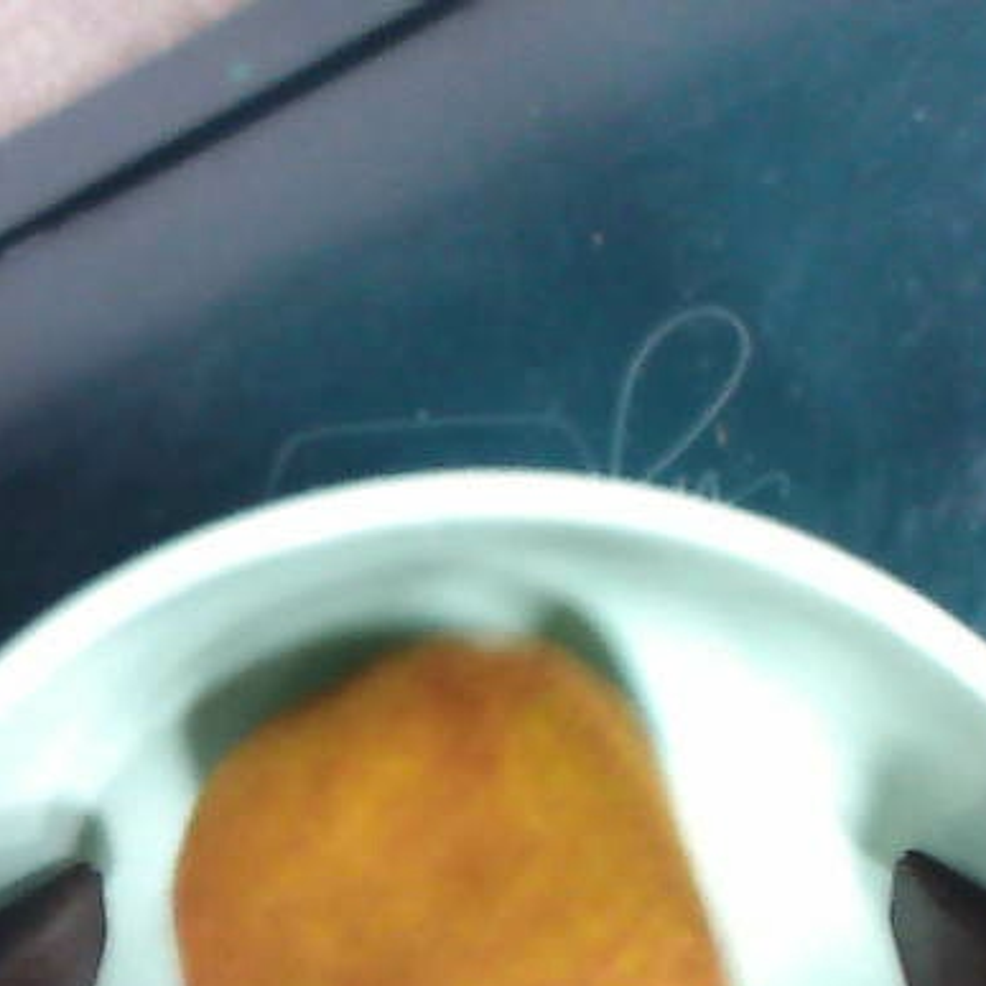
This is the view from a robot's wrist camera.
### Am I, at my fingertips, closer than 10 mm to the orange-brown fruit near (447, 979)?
No.

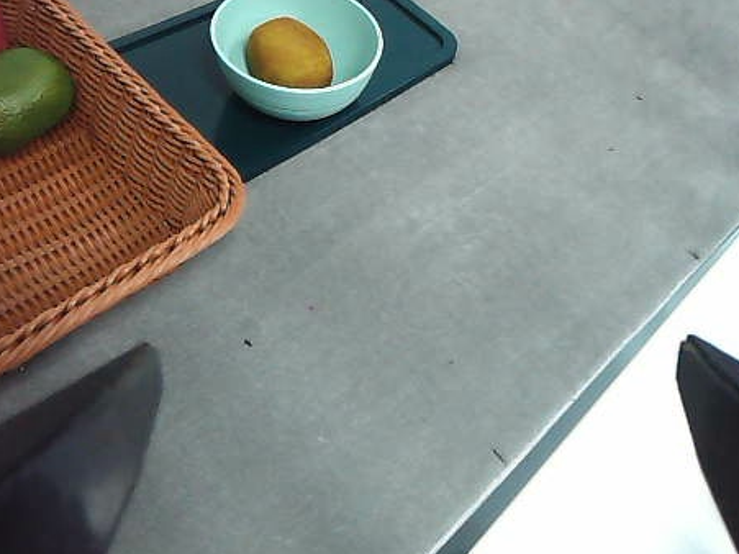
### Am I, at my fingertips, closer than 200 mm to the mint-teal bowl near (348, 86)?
No.

